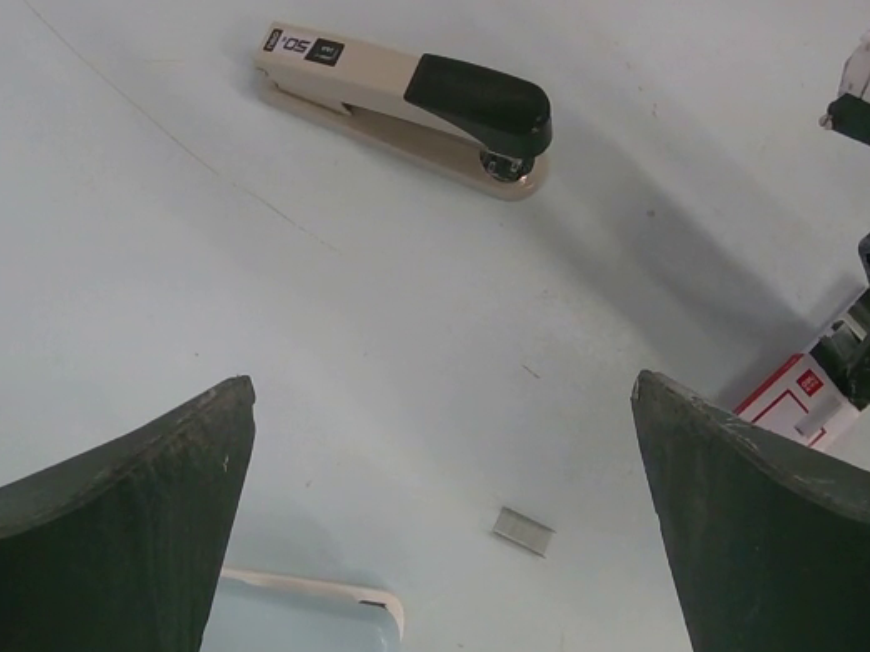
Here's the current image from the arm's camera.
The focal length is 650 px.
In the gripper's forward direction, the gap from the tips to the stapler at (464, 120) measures 16.6 centimetres.
